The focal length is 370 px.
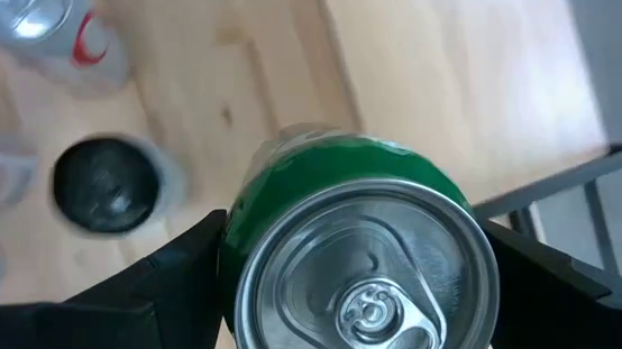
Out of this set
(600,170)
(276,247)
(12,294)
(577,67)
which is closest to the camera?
(276,247)

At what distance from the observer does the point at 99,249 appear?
13.13 inches

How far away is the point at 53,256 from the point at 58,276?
0.061 feet

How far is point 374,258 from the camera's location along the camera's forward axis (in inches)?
2.91

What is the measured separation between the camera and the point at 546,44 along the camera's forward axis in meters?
0.270

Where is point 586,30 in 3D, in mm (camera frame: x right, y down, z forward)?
(1078, -561, 1369)

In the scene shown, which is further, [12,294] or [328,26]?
[12,294]

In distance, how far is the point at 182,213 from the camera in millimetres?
350

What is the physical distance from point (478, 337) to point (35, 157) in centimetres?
37.0

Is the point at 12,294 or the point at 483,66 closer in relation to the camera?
the point at 483,66

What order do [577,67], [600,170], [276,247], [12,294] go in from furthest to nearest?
1. [12,294]
2. [577,67]
3. [600,170]
4. [276,247]

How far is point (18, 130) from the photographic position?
32.1 cm

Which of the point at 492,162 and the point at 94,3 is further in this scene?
the point at 94,3

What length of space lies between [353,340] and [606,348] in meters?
0.042

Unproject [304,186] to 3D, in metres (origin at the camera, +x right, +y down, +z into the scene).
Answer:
(-0.001, 0.002, 0.074)

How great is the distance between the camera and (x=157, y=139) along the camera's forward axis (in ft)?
1.135

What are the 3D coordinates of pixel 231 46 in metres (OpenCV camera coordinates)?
(-0.079, -0.128, 0.363)

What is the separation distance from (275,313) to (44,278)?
13.47 inches

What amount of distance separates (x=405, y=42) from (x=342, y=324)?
218mm

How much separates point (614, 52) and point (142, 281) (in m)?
1.870

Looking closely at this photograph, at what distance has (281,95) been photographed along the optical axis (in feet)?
1.221

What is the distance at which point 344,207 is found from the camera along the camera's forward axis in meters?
0.072

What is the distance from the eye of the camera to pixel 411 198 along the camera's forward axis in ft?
0.240
